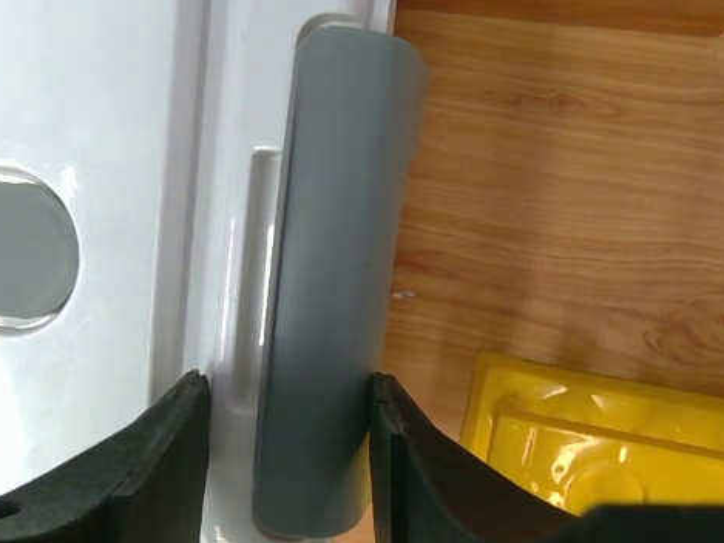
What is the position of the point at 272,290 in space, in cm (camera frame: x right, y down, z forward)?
(-1.8, 0.4, 13.2)

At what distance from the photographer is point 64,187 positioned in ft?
0.46

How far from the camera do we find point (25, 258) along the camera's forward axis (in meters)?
0.14

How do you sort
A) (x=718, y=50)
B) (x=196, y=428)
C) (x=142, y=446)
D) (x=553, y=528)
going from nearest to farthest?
(x=553, y=528) < (x=142, y=446) < (x=196, y=428) < (x=718, y=50)

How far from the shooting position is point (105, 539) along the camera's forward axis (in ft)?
0.23

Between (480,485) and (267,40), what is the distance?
0.296 feet

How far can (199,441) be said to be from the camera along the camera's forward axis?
0.406 ft

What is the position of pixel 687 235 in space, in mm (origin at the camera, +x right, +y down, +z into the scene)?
(128, -14, 270)

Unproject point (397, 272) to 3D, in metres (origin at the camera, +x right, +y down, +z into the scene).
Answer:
(0.015, 0.001, 0.287)

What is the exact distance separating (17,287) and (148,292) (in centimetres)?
3.3

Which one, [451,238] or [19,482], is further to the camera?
[451,238]

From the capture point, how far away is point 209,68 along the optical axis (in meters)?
0.13

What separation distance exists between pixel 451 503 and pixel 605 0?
0.22 metres

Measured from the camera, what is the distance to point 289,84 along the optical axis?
0.13 m

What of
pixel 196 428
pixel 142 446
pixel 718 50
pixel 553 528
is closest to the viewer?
pixel 553 528

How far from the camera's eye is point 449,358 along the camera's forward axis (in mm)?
287

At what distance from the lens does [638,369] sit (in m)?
0.28

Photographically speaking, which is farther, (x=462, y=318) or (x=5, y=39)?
(x=462, y=318)

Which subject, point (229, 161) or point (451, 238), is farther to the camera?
point (451, 238)

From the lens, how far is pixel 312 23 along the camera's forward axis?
0.421 feet

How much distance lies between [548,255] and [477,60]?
0.08 meters

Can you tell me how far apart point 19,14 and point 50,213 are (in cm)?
4.2
